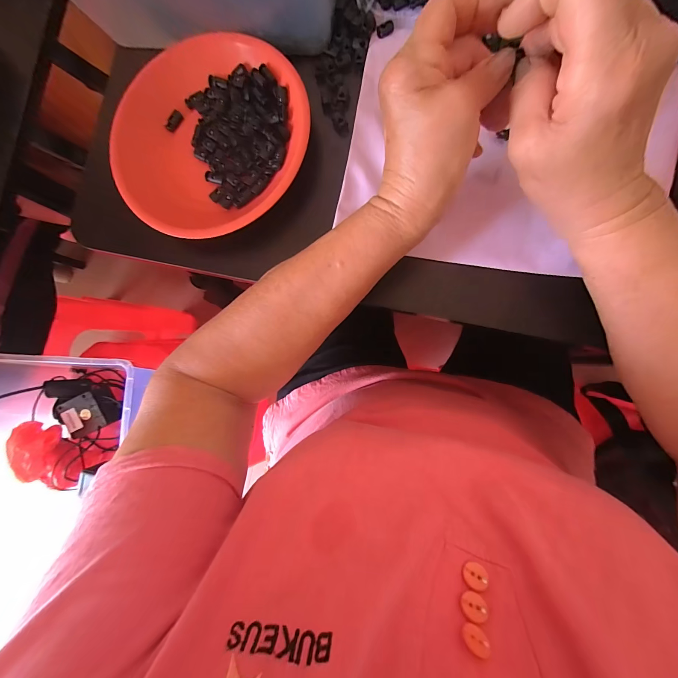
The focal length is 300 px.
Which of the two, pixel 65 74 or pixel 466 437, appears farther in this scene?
pixel 65 74

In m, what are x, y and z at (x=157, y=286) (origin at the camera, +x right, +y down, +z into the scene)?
(-0.741, -0.213, 1.226)

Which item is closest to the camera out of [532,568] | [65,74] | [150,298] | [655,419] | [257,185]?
[532,568]

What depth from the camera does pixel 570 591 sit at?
141 mm

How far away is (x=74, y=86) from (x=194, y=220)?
1.496ft

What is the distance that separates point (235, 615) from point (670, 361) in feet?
0.932

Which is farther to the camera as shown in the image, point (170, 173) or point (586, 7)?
point (170, 173)

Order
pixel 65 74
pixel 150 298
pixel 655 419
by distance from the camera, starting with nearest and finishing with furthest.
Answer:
pixel 655 419
pixel 65 74
pixel 150 298

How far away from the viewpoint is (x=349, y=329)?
0.443 meters

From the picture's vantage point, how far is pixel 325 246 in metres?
0.219

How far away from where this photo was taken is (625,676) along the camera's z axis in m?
0.117

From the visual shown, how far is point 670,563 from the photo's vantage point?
0.156 metres

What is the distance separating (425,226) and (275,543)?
0.699 feet

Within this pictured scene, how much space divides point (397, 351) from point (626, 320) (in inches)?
12.60

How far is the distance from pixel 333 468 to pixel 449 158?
0.203 metres

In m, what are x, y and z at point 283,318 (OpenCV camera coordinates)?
(-0.042, -0.015, 0.228)

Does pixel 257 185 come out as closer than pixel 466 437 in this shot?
No

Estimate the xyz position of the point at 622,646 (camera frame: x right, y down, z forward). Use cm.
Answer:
(11.7, 12.7, 12.5)

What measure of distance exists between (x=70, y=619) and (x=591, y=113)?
1.051 ft

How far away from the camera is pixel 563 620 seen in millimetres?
133

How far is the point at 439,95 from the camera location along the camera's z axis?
0.167 m

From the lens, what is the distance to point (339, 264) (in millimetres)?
216

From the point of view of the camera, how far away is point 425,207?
0.197m
